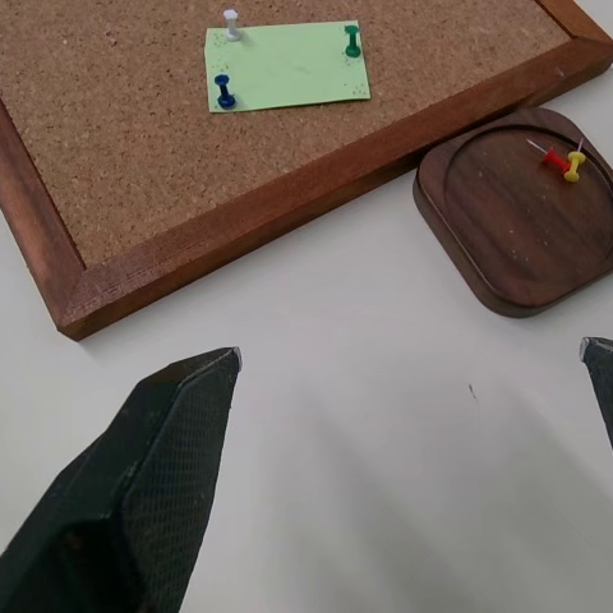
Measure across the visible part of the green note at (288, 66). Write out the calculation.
Actual size: about 7.4 cm
Edge pixels: (206, 71), (365, 62)
Size in pixels = sqrt((365 - 206)^2 + (71 - 62)^2) = 159 px
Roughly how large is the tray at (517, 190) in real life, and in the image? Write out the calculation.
Actual size: about 8.8 cm
Edge pixels: (478, 130), (582, 288)
Size in pixels = sqrt((582 - 478)^2 + (288 - 130)^2) = 189 px
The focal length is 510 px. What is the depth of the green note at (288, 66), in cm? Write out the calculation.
Distance = focal length * actual size / size in pixels = 510 * 7.4 / 159 = 23.7 cm
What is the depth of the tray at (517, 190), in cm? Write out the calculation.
Distance = focal length * actual size / size in pixels = 510 * 8.8 / 189 = 23.7 cm
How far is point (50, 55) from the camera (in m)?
0.227
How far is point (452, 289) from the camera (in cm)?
21.5
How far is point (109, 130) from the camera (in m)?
0.215
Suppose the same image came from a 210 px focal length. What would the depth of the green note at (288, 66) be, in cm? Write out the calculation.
Distance = focal length * actual size / size in pixels = 210 * 7.4 / 159 = 9.8 cm
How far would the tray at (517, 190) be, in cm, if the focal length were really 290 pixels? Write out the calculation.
Distance = focal length * actual size / size in pixels = 290 * 8.8 / 189 = 13.5 cm
